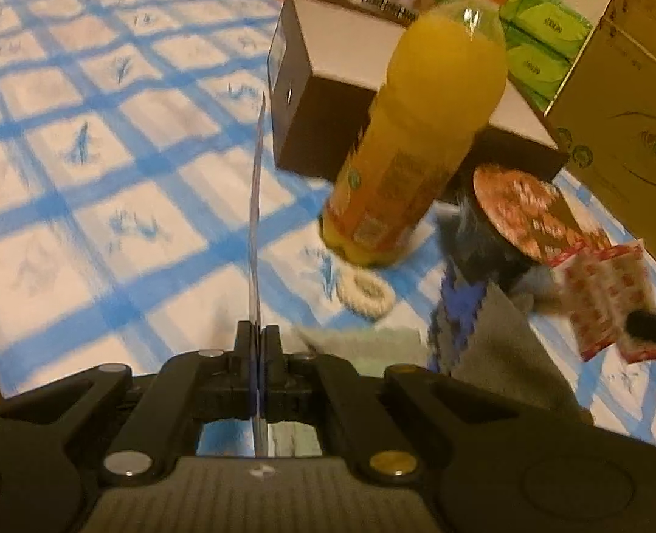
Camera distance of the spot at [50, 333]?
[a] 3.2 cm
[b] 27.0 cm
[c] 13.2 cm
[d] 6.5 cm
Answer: b
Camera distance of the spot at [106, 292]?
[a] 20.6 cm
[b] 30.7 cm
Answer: b
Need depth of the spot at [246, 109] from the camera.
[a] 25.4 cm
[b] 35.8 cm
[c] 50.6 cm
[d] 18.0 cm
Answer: c
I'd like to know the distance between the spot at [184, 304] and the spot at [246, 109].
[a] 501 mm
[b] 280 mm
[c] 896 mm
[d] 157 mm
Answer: b
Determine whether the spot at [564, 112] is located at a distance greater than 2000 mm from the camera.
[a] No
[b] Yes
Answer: a
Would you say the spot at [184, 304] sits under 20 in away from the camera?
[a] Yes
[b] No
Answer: a
